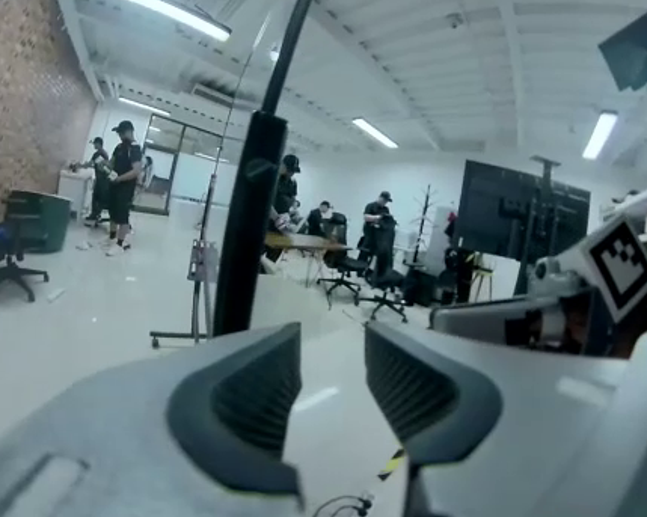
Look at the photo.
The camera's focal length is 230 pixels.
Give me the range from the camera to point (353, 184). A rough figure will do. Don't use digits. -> four hundred thirty-eight centimetres
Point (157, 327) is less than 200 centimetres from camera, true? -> yes
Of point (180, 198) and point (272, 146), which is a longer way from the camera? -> point (180, 198)
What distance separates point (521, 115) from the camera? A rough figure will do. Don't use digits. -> one hundred seventy-four centimetres
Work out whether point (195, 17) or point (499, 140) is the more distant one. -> point (499, 140)
